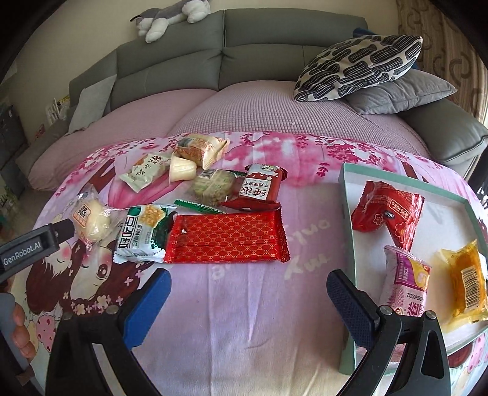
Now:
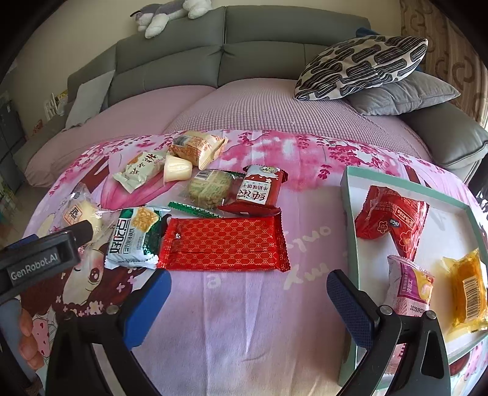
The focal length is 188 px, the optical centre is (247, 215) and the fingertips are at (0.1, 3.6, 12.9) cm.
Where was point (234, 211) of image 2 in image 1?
[236, 207]
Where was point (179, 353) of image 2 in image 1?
[184, 342]
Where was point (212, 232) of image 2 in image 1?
[216, 226]
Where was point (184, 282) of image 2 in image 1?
[189, 274]
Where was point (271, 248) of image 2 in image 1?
[272, 240]
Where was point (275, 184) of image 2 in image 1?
[275, 181]
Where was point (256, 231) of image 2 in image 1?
[258, 224]
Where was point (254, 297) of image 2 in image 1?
[256, 286]
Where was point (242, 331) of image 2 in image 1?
[245, 319]
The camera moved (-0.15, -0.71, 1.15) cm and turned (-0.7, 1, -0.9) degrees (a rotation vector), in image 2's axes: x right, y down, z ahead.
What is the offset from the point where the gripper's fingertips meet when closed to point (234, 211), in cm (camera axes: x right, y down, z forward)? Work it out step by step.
Match in image 1: (236, 207)
Lens distortion: small
Corrected for the turn = (236, 207) rotated by (0.7, -1, 0.9) degrees = (233, 204)
Disparity in y = 204 - 211 = -7 px, too small to triangulate
Depth ≈ 18.7 cm
Right of the camera = (x - centre x) · depth / focal length = (234 - 247) · 18.7 / 188 = -1.3 cm
Down from the camera = (y - centre y) · depth / focal length = (211 - 215) · 18.7 / 188 = -0.4 cm
From the fingertips = (right, down, depth) - fingertips = (-1.3, -0.4, 18.7) - (0.1, 3.6, 12.9) = (-1.4, -4.0, 5.8) cm
Is that point where the fingertips would close? no
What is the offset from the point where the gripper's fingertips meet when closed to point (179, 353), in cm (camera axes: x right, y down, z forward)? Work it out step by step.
Match in image 1: (184, 342)
Lens distortion: too large to triangulate
Depth ≈ 11.4 cm
Right of the camera ≈ -5.5 cm
Down from the camera ≈ 11.2 cm
From the fingertips = (right, down, depth) - fingertips = (-5.5, 11.2, 11.4) - (0.1, 3.6, 12.9) = (-5.6, 7.6, -1.5) cm
Is that point where the fingertips would close? no
